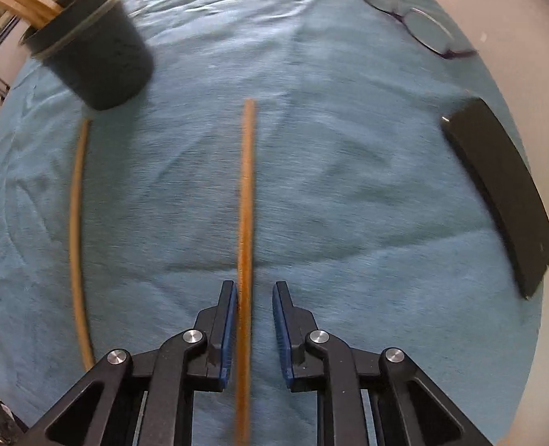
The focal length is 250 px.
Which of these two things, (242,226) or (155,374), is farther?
(242,226)

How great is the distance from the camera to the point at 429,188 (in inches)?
5.42

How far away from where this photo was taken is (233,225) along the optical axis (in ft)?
0.445

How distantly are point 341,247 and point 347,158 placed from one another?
53 mm

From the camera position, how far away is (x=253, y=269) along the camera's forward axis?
0.131m

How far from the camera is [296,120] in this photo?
0.485 feet

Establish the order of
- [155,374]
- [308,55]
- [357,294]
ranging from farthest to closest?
[308,55]
[357,294]
[155,374]

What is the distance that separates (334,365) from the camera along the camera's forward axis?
6.5cm

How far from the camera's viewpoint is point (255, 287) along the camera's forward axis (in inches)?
5.09

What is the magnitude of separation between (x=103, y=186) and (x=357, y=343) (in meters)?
0.191

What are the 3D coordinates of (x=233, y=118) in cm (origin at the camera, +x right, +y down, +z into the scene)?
(-2.5, -6.7, 14.9)

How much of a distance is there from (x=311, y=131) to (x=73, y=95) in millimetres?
235

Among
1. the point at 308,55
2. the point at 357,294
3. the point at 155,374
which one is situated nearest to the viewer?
the point at 155,374

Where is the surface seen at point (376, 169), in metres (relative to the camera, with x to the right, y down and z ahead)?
(0.062, -0.033, 0.141)

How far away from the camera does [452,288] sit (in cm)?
12.4

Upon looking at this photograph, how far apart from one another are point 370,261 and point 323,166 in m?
0.060

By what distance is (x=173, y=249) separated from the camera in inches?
5.27

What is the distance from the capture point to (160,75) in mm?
161

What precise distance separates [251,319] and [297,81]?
6.16 inches

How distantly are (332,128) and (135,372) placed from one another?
159mm

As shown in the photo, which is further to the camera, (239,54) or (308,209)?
(239,54)

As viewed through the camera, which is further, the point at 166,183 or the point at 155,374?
the point at 166,183

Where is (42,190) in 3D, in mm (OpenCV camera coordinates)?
(-200, -29, 145)
